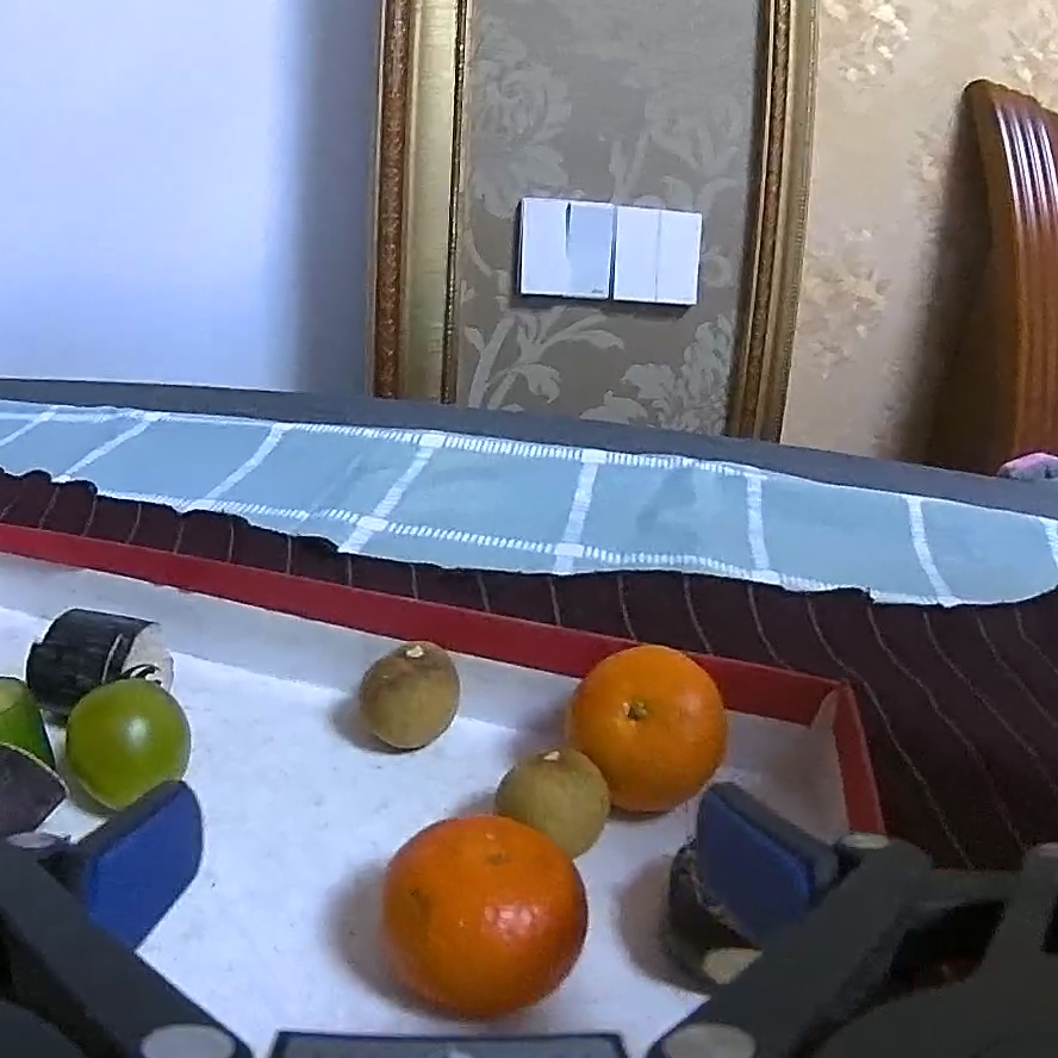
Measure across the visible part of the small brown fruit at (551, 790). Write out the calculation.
Real span ≈ 2.6 cm
Opposite edges: (512, 766), (605, 823)
Apparent span = √((605 - 512)² + (823 - 766)²) = 109 px
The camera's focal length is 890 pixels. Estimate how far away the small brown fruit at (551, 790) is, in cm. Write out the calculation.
Depth = focal length · real span / apparent span = 890 · 2.6 / 109 = 21.2 cm
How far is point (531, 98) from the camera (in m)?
0.718
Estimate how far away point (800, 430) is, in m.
0.922
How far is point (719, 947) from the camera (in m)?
0.168
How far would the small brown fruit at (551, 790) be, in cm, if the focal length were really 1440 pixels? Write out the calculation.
Depth = focal length · real span / apparent span = 1440 · 2.6 / 109 = 34.3 cm
